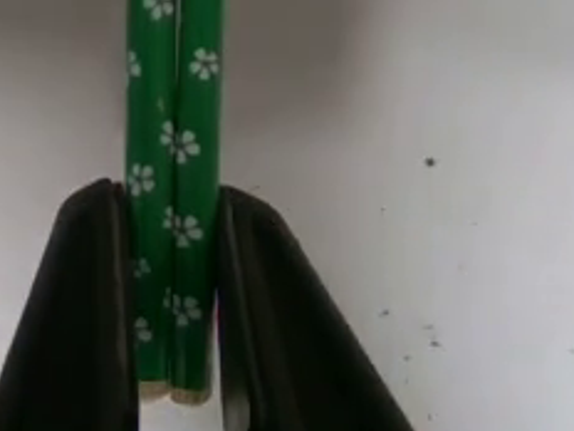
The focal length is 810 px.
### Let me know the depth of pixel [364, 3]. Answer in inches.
5.9 inches.

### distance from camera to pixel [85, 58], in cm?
14.7 centimeters.

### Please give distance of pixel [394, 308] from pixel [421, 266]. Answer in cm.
1.0 centimeters.

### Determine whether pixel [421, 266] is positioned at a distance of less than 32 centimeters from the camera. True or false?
True.

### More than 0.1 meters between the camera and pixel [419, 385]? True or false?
True.

